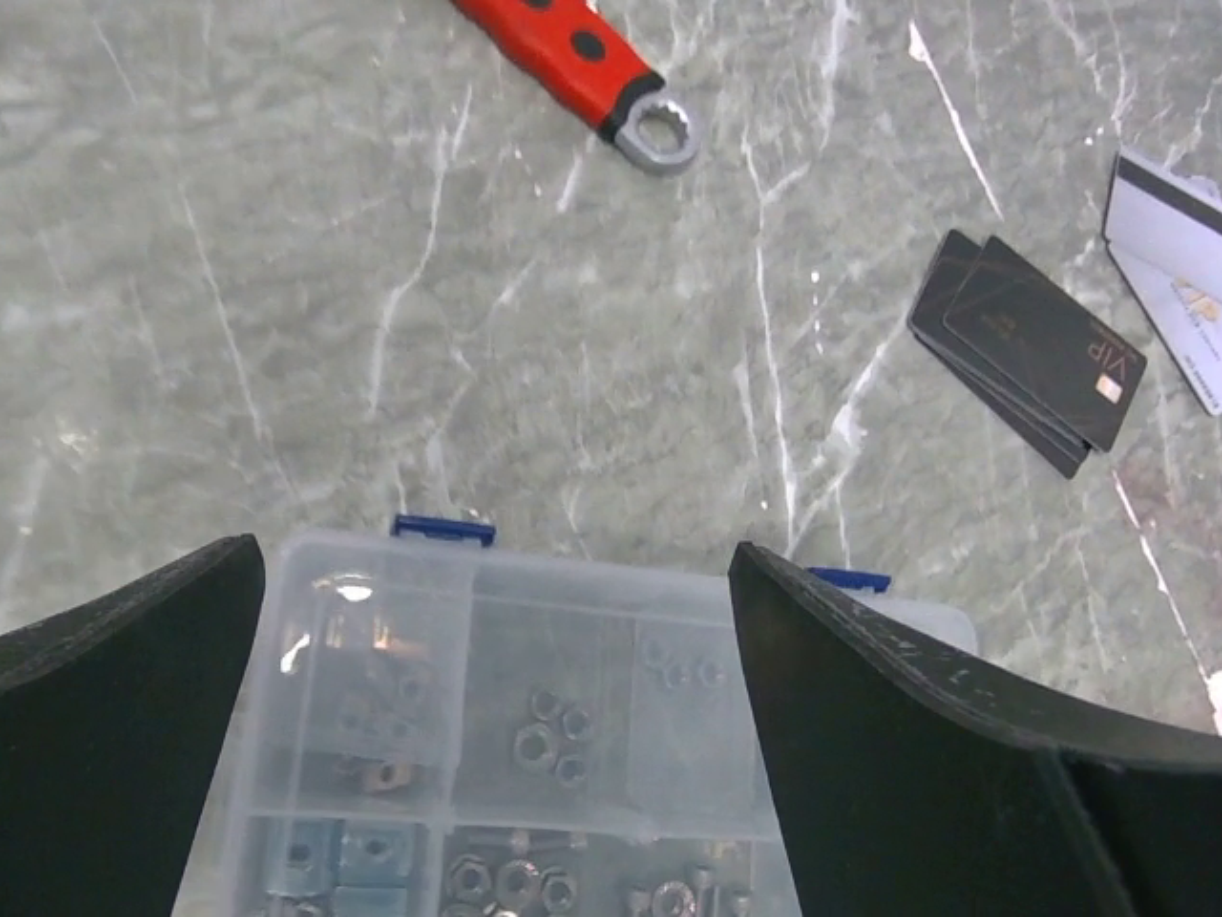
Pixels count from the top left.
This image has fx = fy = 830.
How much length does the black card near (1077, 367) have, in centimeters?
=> 8.5 cm
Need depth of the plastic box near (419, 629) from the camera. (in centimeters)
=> 21.3 cm
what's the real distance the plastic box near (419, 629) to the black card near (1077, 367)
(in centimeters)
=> 29.0 cm
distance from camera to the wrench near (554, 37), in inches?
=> 11.7 in
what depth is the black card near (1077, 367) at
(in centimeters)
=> 33.1 cm
